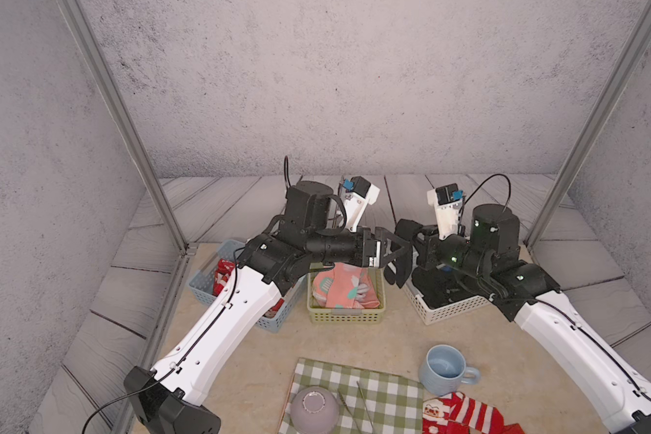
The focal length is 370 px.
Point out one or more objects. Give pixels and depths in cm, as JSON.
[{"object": "red white striped Santa sock", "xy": [463, 410], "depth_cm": 86.9}, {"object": "lilac ceramic bowl", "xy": [315, 409], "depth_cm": 81.0}, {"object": "green white checkered cloth", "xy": [378, 430], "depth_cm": 84.1}]
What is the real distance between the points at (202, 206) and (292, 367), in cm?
58.4
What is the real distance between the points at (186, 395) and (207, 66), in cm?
76.2
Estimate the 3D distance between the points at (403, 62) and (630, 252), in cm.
68.8
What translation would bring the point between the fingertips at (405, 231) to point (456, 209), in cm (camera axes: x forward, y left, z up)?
-11.1, -6.7, 2.6
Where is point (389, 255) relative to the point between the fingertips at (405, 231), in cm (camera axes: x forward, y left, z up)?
-13.4, 5.1, -5.4
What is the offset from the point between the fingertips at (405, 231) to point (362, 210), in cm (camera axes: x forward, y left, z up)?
-13.7, 9.7, 2.0
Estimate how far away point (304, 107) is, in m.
0.933
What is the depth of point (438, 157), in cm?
103.9
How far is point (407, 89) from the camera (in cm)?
90.2
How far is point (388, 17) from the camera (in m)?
0.784
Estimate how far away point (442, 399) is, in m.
0.872
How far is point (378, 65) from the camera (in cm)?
85.8
